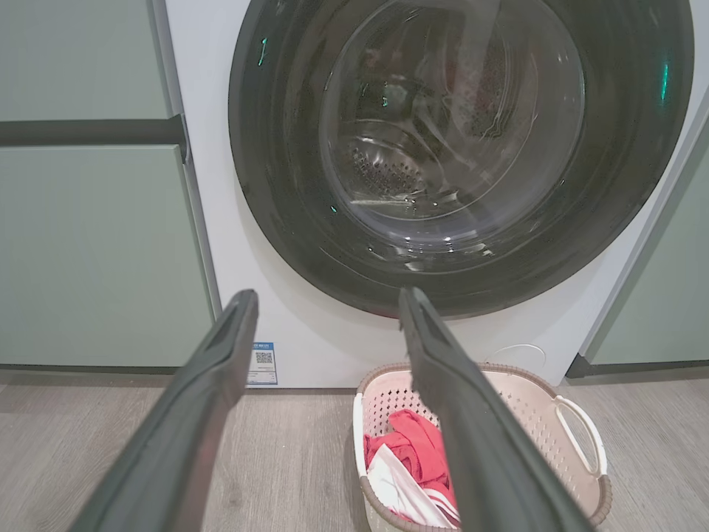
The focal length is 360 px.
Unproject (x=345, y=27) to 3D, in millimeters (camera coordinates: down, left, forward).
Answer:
(-241, 9, 359)

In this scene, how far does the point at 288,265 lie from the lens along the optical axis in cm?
51.6

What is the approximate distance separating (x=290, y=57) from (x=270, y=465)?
578 millimetres

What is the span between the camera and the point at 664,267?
559 mm

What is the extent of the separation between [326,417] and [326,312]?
214 millimetres

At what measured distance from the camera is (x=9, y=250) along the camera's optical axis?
18.77 inches

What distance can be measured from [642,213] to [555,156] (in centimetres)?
16.5

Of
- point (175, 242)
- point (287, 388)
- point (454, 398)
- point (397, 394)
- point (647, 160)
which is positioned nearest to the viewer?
point (454, 398)

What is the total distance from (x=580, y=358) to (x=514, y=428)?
765 millimetres

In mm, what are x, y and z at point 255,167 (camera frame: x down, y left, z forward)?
(-111, 111, 405)

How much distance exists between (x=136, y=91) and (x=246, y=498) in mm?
566

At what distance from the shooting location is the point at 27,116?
0.38m

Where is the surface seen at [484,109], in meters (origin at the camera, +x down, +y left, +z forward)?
(-0.186, -0.153, 0.433)

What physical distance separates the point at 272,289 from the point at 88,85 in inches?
12.96

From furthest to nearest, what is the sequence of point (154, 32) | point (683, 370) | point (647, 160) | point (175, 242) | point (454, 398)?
1. point (683, 370)
2. point (175, 242)
3. point (647, 160)
4. point (154, 32)
5. point (454, 398)

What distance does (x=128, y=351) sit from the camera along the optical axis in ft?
1.97

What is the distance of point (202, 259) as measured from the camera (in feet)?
1.65

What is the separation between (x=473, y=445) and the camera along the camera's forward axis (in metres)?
0.07

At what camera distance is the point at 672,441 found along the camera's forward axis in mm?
649

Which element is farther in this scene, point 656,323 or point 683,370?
point 683,370

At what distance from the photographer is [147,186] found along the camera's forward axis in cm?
43.8

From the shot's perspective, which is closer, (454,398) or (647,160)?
(454,398)

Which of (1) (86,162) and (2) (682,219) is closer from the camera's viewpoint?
(1) (86,162)
